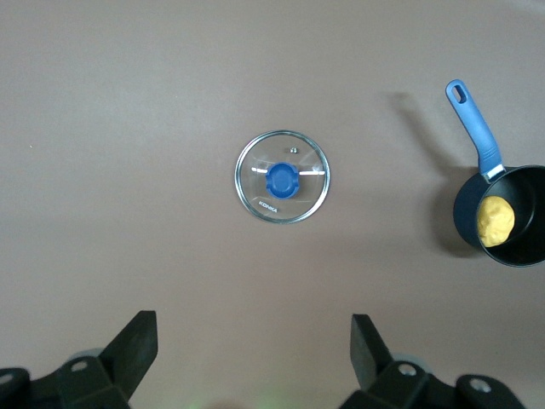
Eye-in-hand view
Question: gripper to the lid: go left or go right?
Answer: right

Question: How far ahead, along the approach direction, is the lid from the gripper fingers, in cm?
Answer: 39.5 centimetres

Question: how far up or down should you move the gripper, in its own frame, to line up on the lid, in cm?
Answer: 8.2 centimetres up

